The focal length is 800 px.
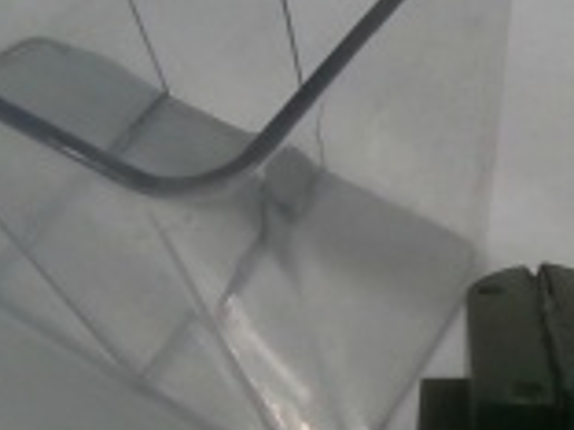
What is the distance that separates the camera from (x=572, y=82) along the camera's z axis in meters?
0.182

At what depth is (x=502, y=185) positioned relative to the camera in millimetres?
168

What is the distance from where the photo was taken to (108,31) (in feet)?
0.692

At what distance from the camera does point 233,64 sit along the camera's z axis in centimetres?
20.1

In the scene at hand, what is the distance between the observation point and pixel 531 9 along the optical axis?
19.8 centimetres

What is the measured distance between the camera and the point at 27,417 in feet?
0.511

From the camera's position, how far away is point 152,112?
0.195 m
